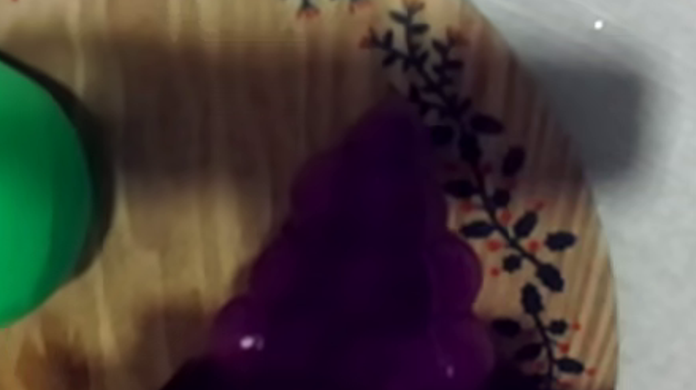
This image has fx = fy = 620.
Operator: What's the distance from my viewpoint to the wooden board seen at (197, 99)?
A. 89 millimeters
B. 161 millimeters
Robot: B
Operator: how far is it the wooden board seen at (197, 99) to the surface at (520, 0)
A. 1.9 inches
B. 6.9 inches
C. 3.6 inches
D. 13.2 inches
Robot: C
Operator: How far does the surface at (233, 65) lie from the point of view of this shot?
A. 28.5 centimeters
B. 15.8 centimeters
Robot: B
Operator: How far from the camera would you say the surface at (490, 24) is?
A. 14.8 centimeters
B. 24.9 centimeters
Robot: A
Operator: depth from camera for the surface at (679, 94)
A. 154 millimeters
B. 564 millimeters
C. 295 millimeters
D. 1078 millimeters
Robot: A
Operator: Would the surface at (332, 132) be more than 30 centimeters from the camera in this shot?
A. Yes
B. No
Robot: B
